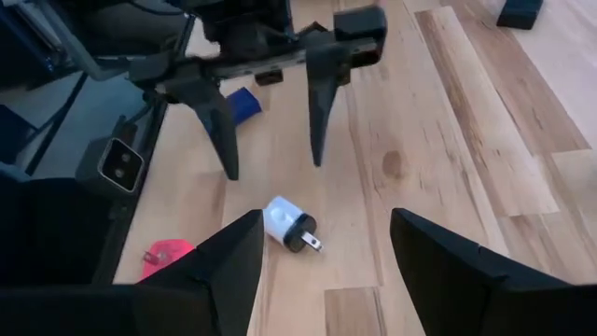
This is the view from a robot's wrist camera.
**My fingers need to get to the white plug located at (286, 224). Left or right, up or down, forward or back, by how much each?**
Left by 24 mm, down by 61 mm and forward by 98 mm

